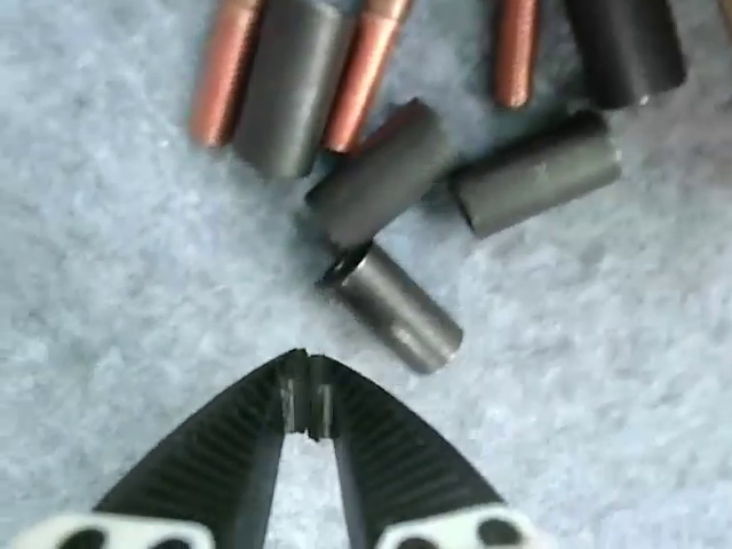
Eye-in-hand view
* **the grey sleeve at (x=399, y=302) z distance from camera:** 0.12 metres.
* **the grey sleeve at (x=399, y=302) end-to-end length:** 0.04 metres.
